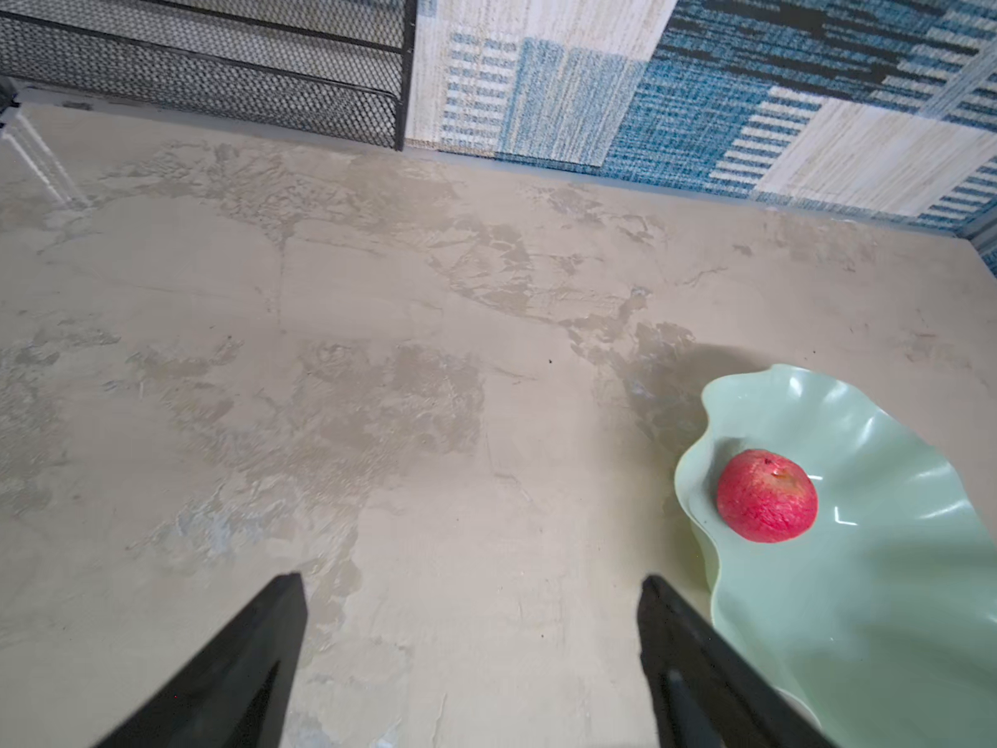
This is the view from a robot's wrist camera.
Prompt: In a straight line, how far is the pale green fruit bowl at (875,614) from the fingertips?
A. 181 mm
B. 752 mm
C. 368 mm
Response: C

